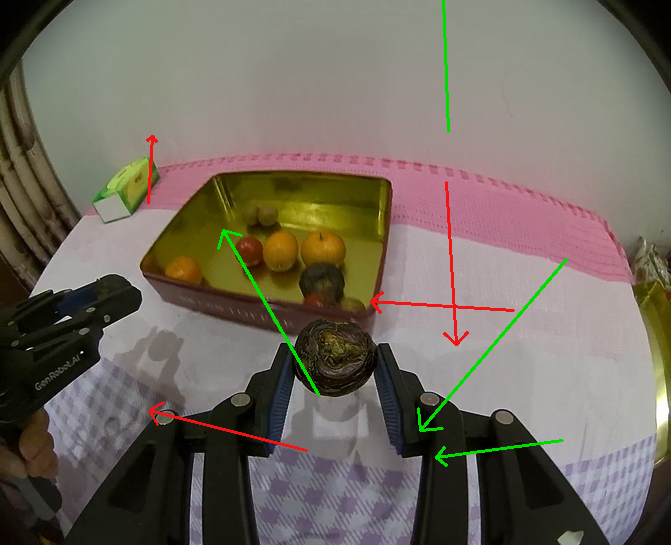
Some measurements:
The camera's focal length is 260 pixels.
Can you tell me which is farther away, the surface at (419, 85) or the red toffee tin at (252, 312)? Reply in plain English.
The surface at (419, 85), I'd say.
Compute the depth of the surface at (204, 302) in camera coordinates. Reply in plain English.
It's roughly 20.9cm from the lens.
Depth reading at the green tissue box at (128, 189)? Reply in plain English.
33.9cm.
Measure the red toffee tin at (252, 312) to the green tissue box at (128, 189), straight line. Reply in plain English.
I'd say 39.4cm.
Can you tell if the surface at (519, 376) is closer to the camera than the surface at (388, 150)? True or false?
true
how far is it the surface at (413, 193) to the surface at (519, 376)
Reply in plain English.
Around 25.8cm, point to point.
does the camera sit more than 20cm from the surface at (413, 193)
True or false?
true
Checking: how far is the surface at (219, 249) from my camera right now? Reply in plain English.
Roughly 28.0cm from the viewpoint.
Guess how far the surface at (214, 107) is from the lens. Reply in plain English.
The depth is 34.4cm.
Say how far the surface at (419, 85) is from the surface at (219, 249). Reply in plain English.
It comes to 34.5cm.
